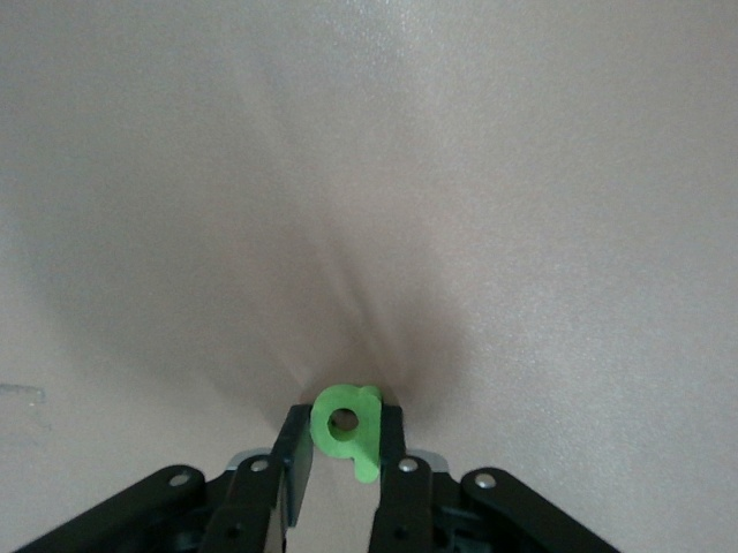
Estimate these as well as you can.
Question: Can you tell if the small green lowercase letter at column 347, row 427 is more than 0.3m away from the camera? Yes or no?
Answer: No

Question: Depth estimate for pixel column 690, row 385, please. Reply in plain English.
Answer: Its depth is about 0.15m.

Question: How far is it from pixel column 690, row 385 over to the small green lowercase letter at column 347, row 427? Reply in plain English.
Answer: That's roughly 0.12m.

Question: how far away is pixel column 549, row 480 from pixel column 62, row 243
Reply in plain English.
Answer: 0.19m or so.

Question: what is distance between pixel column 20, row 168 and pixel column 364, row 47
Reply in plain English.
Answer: About 0.12m, straight-line.

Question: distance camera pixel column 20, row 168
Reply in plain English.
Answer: Depth: 0.15m.

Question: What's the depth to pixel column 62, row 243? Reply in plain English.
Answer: Somewhere near 0.15m.

